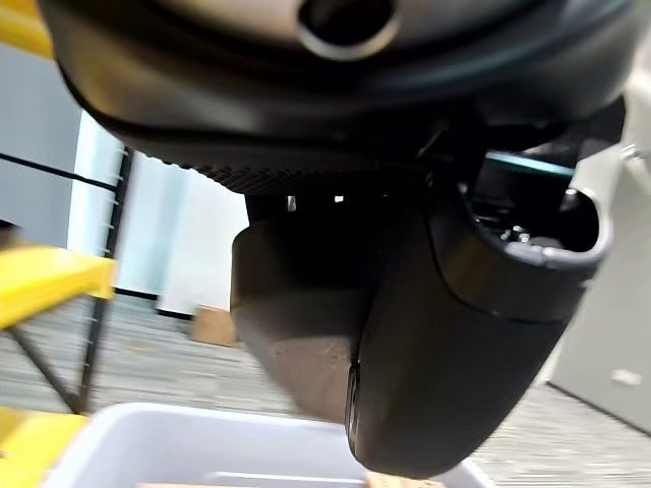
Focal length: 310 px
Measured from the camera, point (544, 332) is 0.063 m away.
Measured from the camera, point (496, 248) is 0.056 m away.
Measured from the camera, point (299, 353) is 0.112 m away.
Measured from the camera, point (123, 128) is 0.055 m away.
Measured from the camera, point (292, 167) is 0.061 m away.
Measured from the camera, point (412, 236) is 0.068 m away.
